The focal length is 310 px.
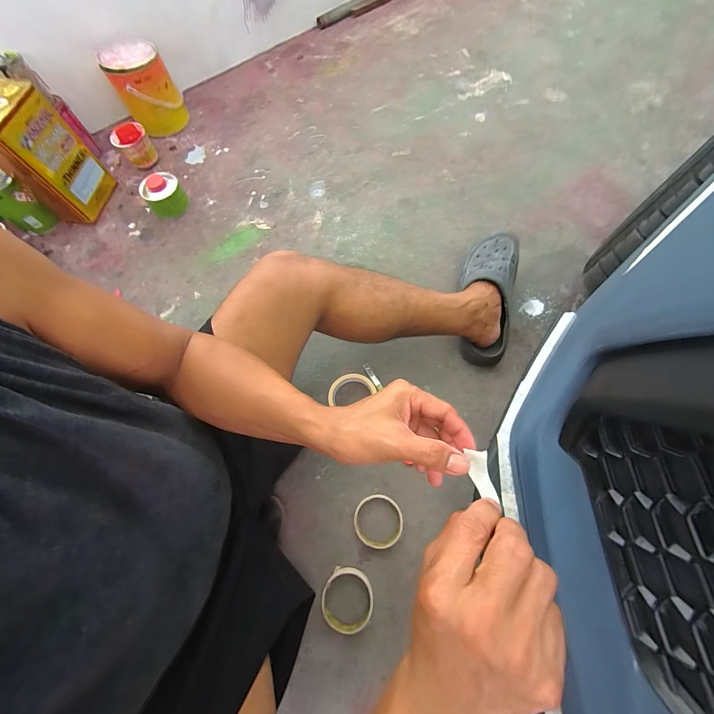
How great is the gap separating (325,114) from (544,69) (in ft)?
2.299

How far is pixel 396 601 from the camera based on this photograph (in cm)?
50.7

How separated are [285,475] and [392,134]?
3.117 feet

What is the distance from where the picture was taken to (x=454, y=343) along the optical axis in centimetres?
65.2

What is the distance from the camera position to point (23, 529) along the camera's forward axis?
0.580 ft

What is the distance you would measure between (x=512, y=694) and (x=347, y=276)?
472mm

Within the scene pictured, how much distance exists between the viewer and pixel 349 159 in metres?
0.863

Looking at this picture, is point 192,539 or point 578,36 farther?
point 578,36

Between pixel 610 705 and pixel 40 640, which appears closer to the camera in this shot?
pixel 40 640

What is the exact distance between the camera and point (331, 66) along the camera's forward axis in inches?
40.38

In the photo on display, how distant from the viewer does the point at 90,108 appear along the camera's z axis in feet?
3.144

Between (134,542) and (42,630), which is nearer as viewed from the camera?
(42,630)

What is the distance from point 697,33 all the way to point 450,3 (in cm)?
82.9

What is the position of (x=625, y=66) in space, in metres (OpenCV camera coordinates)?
(0.887, -0.957, 1.011)

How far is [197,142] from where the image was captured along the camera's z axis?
94.0 centimetres

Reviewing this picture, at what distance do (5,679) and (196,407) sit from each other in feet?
0.672

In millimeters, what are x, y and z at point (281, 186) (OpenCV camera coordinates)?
(-210, -475, 852)

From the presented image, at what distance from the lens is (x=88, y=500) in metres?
0.218

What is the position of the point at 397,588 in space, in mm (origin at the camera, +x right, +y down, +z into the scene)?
(68, 388, 515)

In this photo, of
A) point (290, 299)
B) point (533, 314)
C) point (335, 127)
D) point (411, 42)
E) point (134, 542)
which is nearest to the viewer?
point (134, 542)

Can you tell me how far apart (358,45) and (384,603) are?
1.571 meters

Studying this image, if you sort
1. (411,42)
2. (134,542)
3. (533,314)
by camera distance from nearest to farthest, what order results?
(134,542) < (533,314) < (411,42)

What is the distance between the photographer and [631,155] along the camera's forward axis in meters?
0.874
